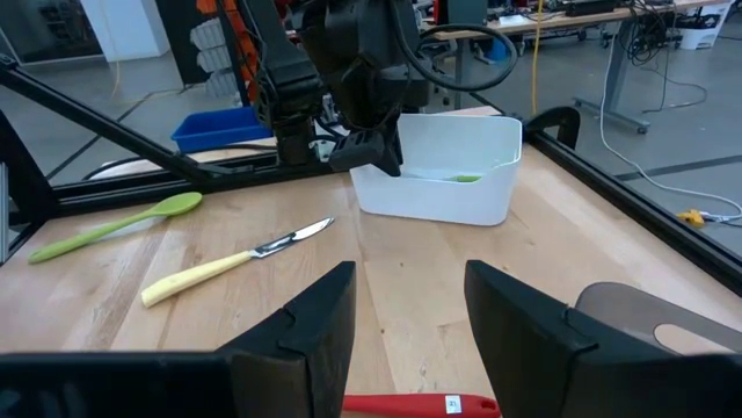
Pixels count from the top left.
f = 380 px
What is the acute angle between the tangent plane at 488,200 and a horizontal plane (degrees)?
84°
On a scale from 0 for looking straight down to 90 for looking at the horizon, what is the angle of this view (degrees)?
58°
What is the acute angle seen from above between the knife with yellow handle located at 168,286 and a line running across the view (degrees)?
28°
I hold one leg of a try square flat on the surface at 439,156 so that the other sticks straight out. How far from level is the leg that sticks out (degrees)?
8°
